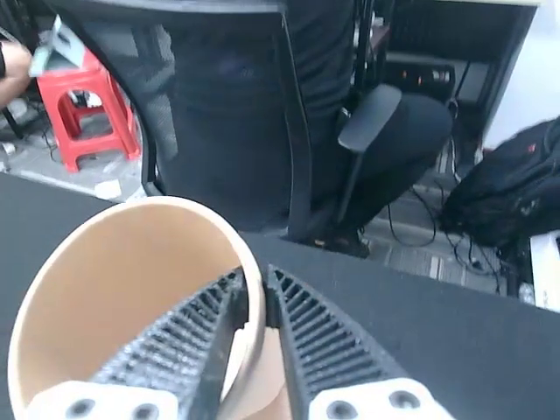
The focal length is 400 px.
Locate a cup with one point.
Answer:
(114, 289)

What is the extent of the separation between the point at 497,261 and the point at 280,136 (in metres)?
0.899

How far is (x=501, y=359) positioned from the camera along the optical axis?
348 millimetres

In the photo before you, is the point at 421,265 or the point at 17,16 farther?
the point at 17,16

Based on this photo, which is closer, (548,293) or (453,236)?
(548,293)

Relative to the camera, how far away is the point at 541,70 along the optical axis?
50.63 inches

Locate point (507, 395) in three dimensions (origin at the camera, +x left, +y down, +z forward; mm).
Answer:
(-193, 158, 329)

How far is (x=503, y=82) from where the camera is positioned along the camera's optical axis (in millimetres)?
1389

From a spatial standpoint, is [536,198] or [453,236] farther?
[453,236]

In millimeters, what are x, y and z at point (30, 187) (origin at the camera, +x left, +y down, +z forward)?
(321, -22, 524)

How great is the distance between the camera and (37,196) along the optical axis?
51.2 centimetres

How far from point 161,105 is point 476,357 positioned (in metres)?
0.574

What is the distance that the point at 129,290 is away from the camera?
183 mm

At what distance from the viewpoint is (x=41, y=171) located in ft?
5.160

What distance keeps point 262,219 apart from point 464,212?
0.719 metres

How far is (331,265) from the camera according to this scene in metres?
0.418

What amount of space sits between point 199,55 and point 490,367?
0.496 m

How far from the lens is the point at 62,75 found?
133.3cm
